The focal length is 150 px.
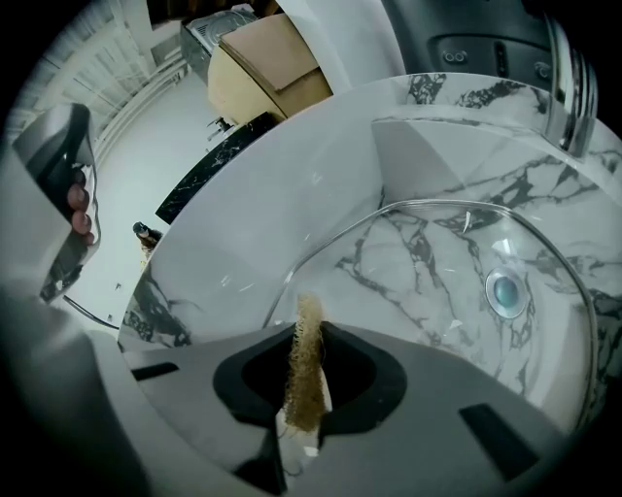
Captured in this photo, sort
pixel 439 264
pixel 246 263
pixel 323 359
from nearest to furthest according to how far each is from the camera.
pixel 323 359 → pixel 246 263 → pixel 439 264

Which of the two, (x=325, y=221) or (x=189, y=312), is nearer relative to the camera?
(x=189, y=312)

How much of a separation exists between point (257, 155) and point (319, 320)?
0.122 metres

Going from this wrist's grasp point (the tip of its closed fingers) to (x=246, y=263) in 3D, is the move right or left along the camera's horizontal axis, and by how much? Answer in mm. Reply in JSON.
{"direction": "left", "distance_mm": 48}

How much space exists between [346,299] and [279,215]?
0.397ft

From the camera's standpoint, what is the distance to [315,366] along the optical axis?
0.295 ft

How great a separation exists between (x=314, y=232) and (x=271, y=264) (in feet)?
0.174

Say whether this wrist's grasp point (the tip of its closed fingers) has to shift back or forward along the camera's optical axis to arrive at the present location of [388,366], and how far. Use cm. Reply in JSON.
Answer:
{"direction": "back", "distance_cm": 5.5}

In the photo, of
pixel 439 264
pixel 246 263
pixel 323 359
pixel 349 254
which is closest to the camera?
pixel 323 359

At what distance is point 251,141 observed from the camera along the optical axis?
411 millimetres

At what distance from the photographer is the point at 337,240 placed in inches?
7.21

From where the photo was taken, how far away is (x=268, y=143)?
8.5 centimetres

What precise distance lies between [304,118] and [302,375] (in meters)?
0.188

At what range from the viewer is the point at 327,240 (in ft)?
0.547

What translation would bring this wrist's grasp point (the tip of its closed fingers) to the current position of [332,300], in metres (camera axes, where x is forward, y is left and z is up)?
(0.067, -0.032, -0.009)

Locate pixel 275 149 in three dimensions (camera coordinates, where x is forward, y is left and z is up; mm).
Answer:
(90, 26, 70)

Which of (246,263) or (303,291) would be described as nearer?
(246,263)

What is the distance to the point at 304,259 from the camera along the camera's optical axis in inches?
5.67

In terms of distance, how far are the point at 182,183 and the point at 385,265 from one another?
0.573 metres

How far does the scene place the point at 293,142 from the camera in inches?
3.73

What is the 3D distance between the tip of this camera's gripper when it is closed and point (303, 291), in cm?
7.2

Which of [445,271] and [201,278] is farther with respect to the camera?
[445,271]

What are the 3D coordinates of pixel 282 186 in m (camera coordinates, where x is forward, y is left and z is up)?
(0.108, 0.024, 0.049)

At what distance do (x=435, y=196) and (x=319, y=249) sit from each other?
0.498 ft

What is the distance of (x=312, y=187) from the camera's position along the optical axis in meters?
0.124

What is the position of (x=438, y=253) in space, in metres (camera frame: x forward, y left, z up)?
(0.145, -0.151, -0.004)

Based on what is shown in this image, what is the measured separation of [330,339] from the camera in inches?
3.41
